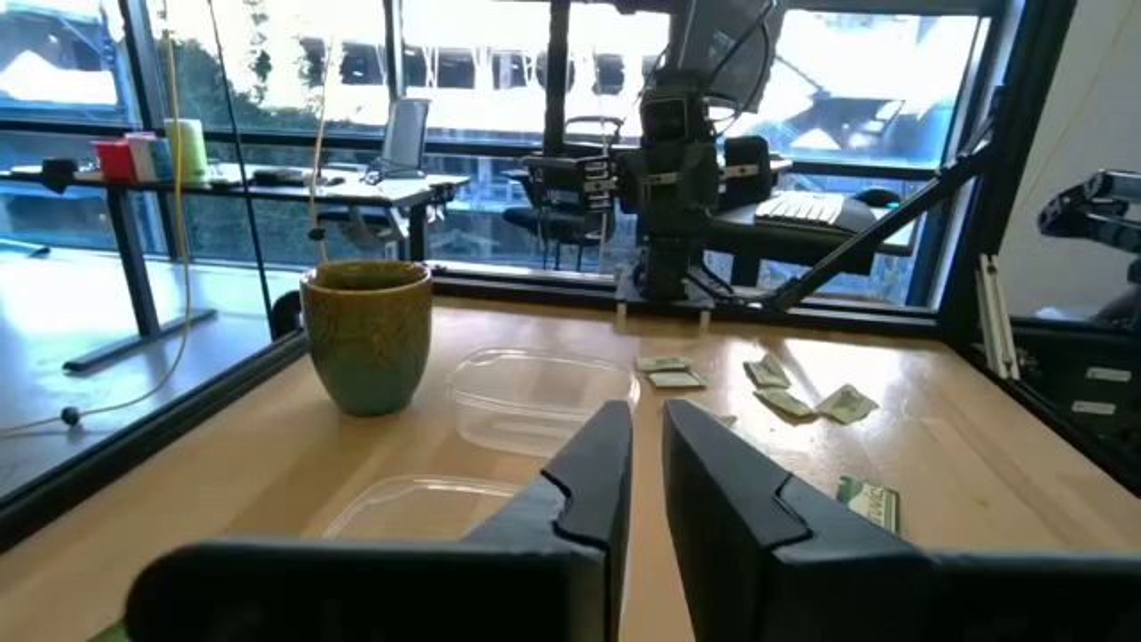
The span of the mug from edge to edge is 89 mm.
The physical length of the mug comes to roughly 132 mm.
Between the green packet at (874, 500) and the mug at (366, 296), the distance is 391 mm.
